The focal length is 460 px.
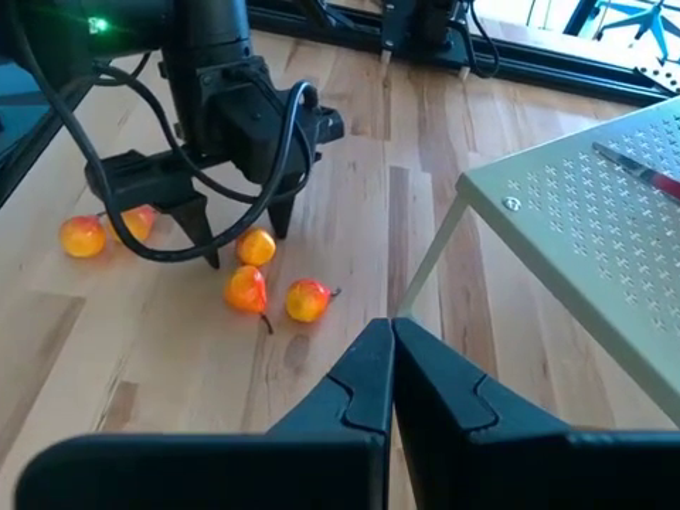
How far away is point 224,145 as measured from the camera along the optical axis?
0.964 ft

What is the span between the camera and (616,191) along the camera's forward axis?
25.7cm

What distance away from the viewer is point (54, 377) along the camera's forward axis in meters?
0.296

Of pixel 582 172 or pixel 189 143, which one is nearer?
pixel 582 172

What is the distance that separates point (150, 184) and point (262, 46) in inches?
14.54

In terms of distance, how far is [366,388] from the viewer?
0.069 m

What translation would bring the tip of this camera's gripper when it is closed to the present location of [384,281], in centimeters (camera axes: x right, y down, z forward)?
(2.4, 0.3, 27.3)

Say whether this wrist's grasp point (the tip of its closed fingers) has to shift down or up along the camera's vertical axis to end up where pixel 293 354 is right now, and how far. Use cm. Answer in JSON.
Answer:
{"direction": "down", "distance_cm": 5.3}

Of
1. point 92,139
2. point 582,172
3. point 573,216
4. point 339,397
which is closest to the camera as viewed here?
point 339,397

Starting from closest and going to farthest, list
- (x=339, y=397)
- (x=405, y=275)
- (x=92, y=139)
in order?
1. (x=339, y=397)
2. (x=405, y=275)
3. (x=92, y=139)

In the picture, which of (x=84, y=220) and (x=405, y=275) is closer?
(x=84, y=220)

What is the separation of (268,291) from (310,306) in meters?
0.045

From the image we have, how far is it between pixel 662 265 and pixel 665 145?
0.118m

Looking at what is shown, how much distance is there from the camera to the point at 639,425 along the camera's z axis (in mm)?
336

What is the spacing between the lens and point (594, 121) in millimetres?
593

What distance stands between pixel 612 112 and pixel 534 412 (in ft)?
2.251

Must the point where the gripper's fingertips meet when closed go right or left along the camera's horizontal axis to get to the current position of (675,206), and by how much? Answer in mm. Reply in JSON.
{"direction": "right", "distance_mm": 180}

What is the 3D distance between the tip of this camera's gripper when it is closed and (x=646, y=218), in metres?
0.211

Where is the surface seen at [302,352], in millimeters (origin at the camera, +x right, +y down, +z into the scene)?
(-27, 70, 332)

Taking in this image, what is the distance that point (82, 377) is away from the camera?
298 mm

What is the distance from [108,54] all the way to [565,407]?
37.3 cm

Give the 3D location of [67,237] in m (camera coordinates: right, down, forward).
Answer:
(-0.198, -0.013, 0.337)

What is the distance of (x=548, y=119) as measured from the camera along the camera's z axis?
0.578 m

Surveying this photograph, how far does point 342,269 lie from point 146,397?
6.76 inches

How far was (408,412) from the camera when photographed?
0.085m

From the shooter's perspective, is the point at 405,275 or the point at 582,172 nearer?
the point at 582,172

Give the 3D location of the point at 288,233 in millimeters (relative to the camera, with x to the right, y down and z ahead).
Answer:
(-44, -19, 398)
